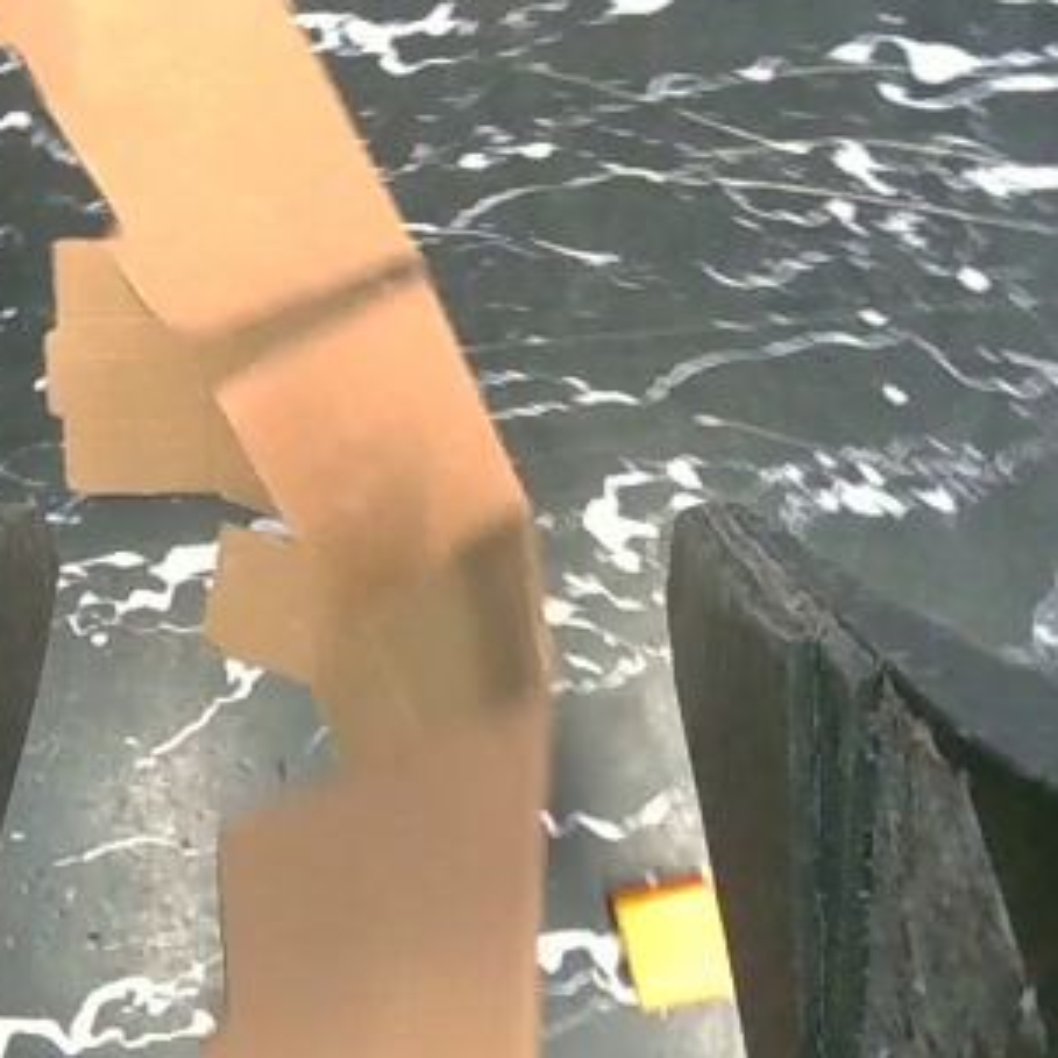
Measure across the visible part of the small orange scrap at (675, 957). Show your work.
Actual size ~ 3.4 cm
Edge pixels: (658, 880), (686, 1006)
Apparent size = sqrt((686 - 658)**2 + (1006 - 880)**2) = 129 px
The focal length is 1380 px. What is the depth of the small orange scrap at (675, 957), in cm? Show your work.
Distance = focal length * actual size / apparent size = 1380 * 3.4 / 129 = 36.4 cm
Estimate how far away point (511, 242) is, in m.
0.475
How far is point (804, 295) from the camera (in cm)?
46.1
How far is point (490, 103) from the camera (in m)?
0.490
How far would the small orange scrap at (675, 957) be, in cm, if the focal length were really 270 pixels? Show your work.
Distance = focal length * actual size / apparent size = 270 * 3.4 / 129 = 7.1 cm
